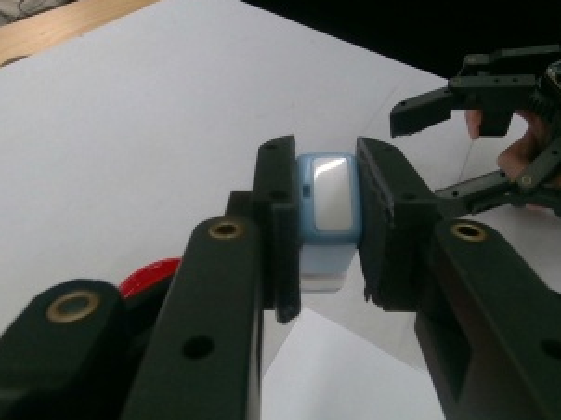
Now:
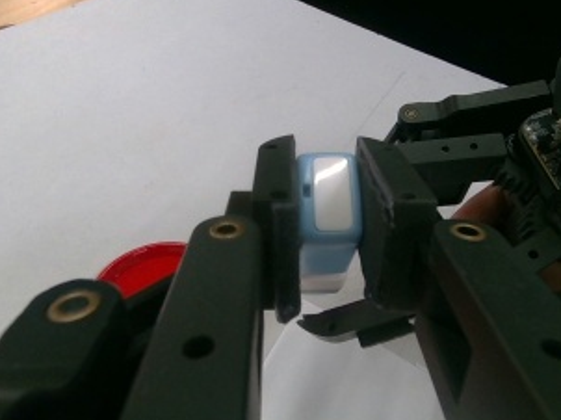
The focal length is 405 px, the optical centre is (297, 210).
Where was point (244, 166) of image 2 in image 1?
[246, 180]
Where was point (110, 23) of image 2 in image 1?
[116, 50]
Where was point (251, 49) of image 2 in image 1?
[250, 70]
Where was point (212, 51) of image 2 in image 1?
[213, 73]
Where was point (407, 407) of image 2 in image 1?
[407, 405]
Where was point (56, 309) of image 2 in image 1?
on the gripper
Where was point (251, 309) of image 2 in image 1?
on the gripper
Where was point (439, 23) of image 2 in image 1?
[429, 36]
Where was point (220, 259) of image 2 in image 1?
on the gripper
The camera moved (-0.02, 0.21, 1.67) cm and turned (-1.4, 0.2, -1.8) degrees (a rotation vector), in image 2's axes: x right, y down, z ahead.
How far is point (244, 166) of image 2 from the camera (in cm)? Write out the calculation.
Same point in image 1: (246, 180)
Lens distortion: small
With the camera's turn undone = (246, 180) rotated by (1.4, -0.2, 1.8) degrees = (246, 168)
Parallax in x = 246 − 244 = 2 px, too small to triangulate
Estimated depth ≈ 28.0 cm
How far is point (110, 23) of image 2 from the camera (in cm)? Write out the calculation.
Same point in image 1: (116, 50)
Lens distortion: small
With the camera's turn undone = (116, 50) rotated by (1.4, -0.2, 1.8) degrees = (118, 32)
Parallax in y = 32 − 23 = 9 px, too small to triangulate
Estimated depth ≈ 36.4 cm
